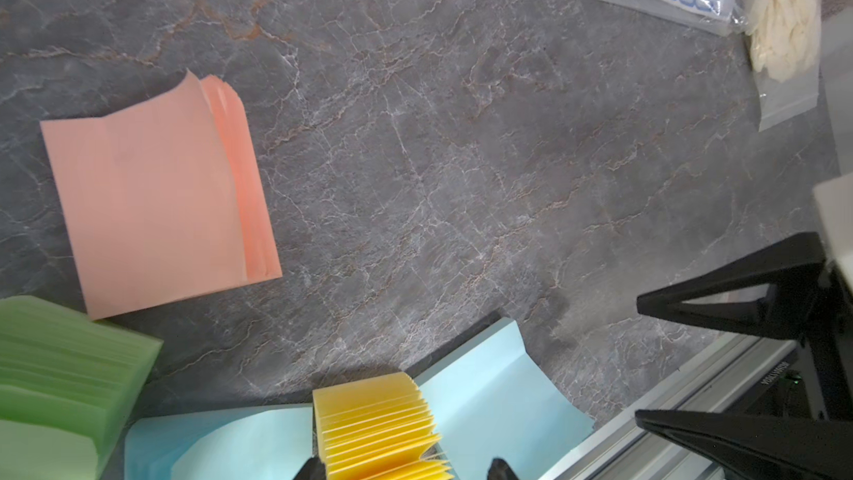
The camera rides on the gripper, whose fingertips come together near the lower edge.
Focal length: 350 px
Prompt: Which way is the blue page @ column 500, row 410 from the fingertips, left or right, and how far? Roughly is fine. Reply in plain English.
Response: Measured left/right from the fingertips, the blue page @ column 500, row 410 sits 6 centimetres to the right.

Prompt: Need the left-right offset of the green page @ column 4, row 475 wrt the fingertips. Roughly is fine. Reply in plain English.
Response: The lateral shift required before the jaws line up with the green page @ column 4, row 475 is 14 centimetres to the left.

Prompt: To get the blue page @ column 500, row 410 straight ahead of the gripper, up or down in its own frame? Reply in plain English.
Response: In the tool frame, the vertical direction toward the blue page @ column 500, row 410 is down.

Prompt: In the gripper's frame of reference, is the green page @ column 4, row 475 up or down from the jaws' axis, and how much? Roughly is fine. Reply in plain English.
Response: The up/down move of the end effector in its own frame that lines it up with the green page @ column 4, row 475 is 3 centimetres down.

